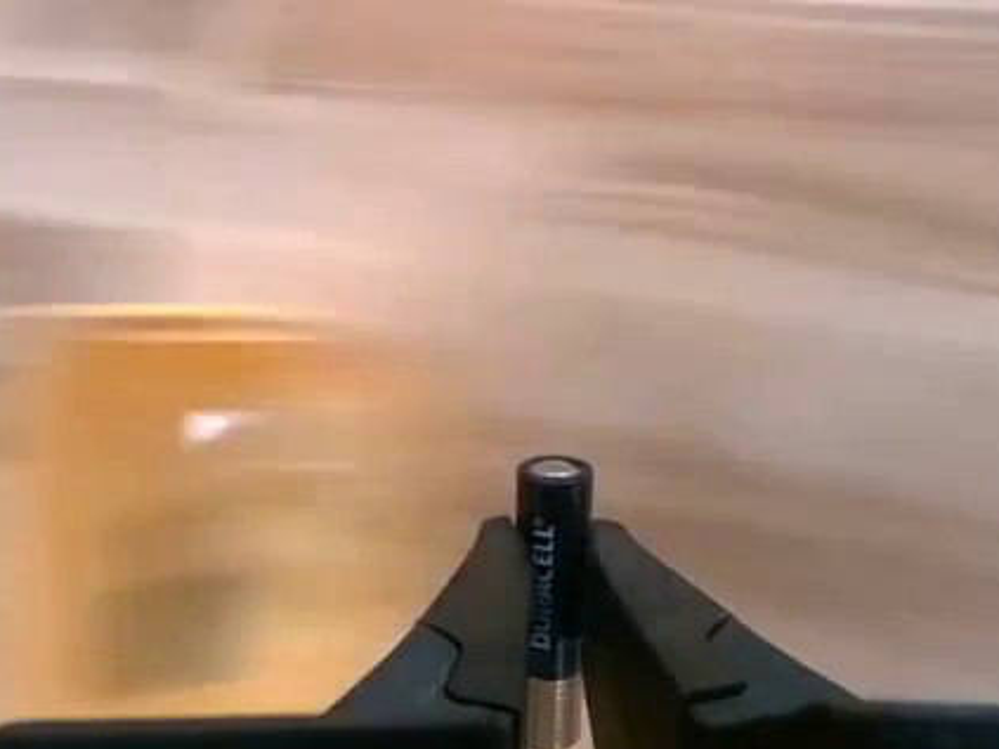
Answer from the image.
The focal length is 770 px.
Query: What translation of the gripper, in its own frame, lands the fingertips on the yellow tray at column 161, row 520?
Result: 11.3 centimetres to the left / 5.8 centimetres down / 12.2 centimetres forward
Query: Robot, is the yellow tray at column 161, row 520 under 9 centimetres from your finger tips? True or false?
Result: false
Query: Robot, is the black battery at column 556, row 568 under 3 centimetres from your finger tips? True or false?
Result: true
